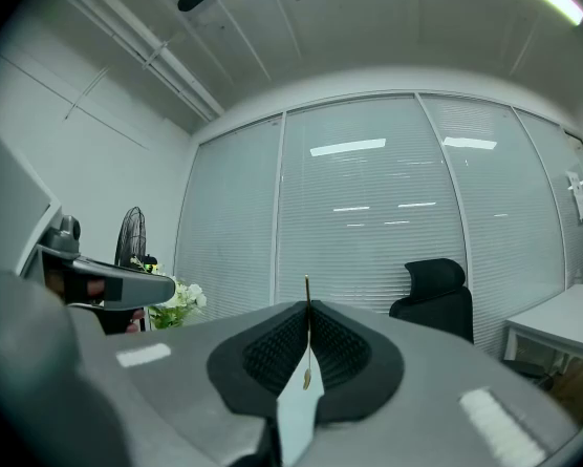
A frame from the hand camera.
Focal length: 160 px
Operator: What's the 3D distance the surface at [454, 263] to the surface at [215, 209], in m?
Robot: Straight line: 1.593m.
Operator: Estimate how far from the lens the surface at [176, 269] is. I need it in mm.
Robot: It's roughly 1337mm from the lens.
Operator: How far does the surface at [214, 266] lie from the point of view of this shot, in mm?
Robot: Somewhere near 1145mm.
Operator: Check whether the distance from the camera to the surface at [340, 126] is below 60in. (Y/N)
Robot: Y
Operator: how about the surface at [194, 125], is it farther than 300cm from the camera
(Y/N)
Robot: N
